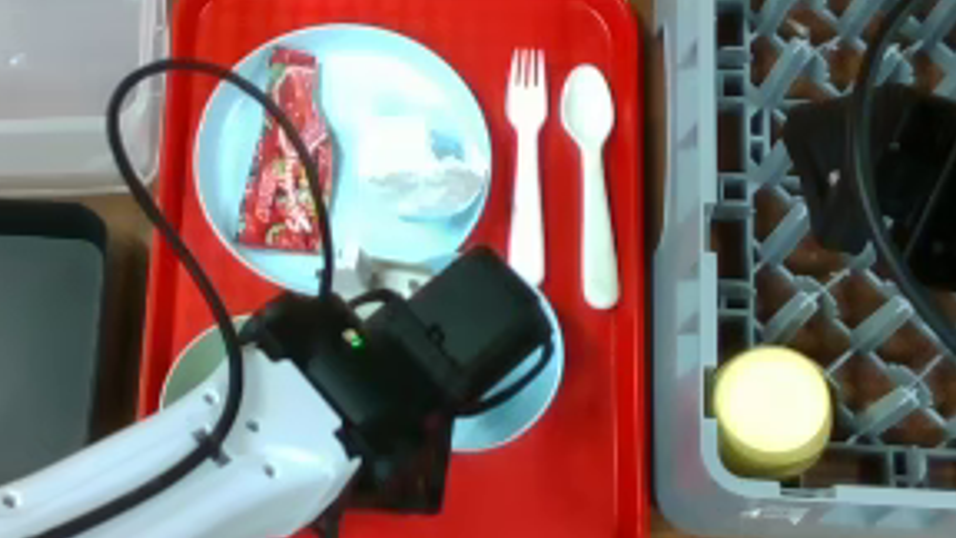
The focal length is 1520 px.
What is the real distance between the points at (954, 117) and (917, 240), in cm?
4.7
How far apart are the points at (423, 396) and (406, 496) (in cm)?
17.5
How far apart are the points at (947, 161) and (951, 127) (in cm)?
1.2
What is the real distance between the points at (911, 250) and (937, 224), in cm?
1.4
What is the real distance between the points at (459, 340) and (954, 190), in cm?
20.4
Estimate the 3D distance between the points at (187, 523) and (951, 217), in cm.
30.2
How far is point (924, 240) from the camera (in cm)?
56.3
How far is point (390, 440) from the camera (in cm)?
56.8
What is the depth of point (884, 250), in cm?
57.2
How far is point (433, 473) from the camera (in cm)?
75.9
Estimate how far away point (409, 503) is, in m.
0.757
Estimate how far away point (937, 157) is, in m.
0.556
